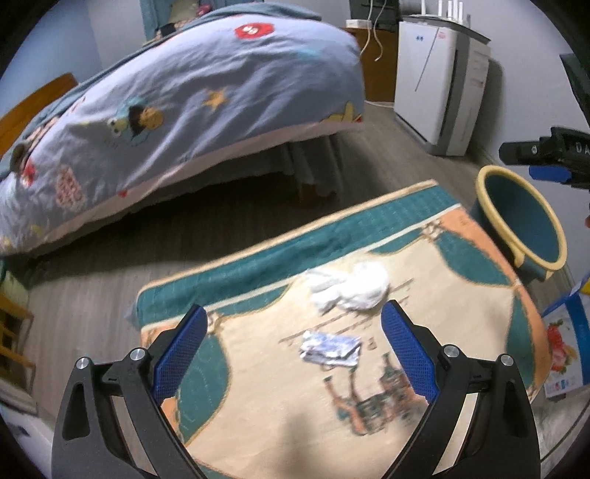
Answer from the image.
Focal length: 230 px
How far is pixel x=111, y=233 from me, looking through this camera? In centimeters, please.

68.4

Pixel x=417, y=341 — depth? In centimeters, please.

7.4

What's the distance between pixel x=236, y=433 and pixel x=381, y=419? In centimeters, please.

14.6

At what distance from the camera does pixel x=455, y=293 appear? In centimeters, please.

22.7

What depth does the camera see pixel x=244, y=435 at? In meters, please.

0.163

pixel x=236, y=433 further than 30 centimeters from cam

no

